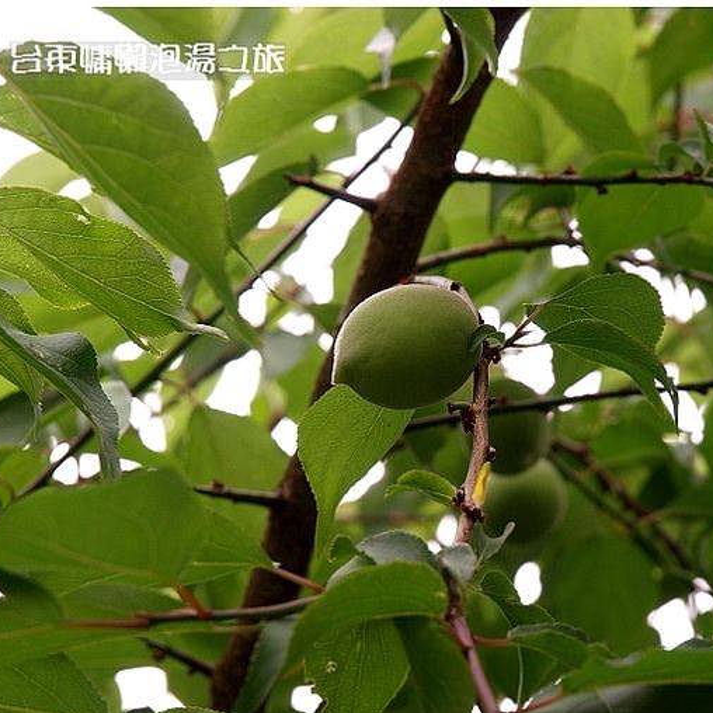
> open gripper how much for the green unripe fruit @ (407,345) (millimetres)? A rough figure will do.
30
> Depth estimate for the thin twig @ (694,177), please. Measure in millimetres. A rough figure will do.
555
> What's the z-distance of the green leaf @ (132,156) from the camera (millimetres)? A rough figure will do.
387
